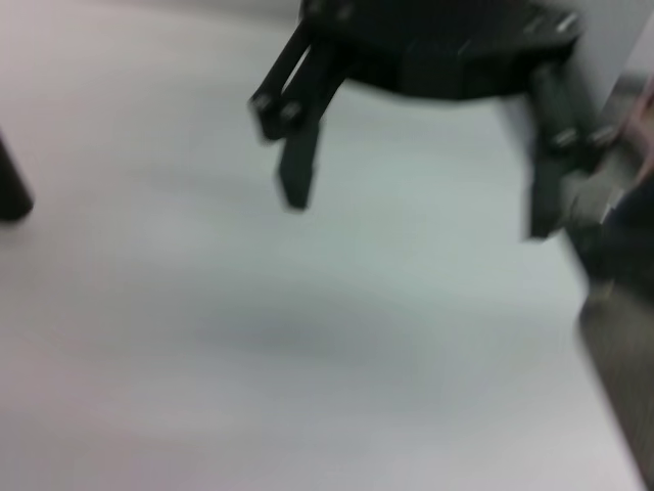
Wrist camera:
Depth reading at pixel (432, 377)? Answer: 36.4 cm
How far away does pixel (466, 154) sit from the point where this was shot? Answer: 57.7 cm
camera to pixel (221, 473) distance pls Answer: 29.9 cm
